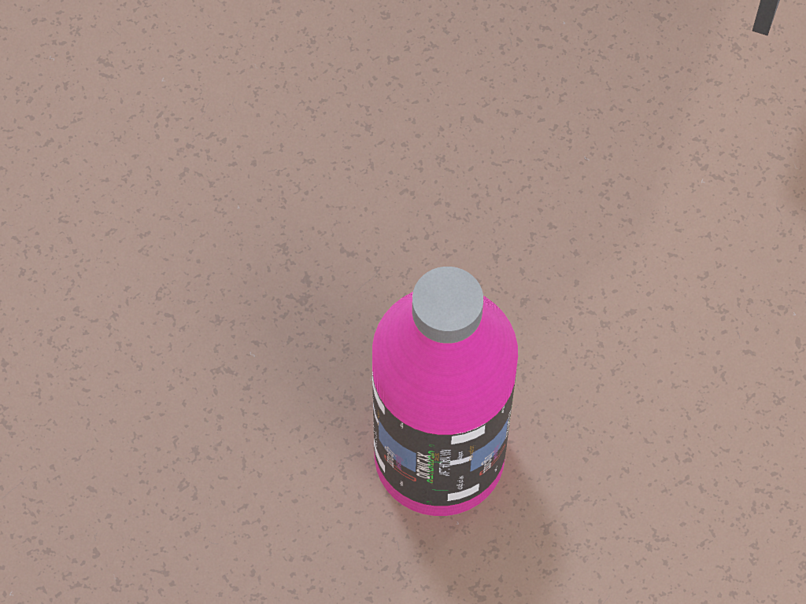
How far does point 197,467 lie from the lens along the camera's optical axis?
1.107 m

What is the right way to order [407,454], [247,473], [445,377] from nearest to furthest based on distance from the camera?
[445,377] → [407,454] → [247,473]

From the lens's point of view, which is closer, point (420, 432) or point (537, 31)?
point (420, 432)

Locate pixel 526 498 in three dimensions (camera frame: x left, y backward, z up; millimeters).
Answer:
(-61, -1101, -97)

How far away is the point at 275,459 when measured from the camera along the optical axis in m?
1.109

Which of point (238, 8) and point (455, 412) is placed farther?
point (238, 8)

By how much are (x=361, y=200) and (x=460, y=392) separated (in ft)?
0.734

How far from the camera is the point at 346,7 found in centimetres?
121.7

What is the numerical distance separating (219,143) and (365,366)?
15.0 cm

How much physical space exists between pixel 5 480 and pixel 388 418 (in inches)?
8.46

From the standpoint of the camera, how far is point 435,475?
1044 millimetres

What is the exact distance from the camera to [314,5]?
1218 mm

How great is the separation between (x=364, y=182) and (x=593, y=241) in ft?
0.405

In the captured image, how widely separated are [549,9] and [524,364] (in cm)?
21.1

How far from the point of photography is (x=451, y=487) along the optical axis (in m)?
1.060

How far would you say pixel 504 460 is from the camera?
3.581ft

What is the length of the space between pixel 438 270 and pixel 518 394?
0.192 meters

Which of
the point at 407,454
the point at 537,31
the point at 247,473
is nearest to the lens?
the point at 407,454

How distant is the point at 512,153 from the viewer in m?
1.180

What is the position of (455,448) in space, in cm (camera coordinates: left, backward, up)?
(-2.4, -101.3, -6.7)

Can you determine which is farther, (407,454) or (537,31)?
(537,31)

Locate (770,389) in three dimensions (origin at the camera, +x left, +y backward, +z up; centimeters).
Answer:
(-18.5, -112.5, -4.4)

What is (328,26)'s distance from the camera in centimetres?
121.2
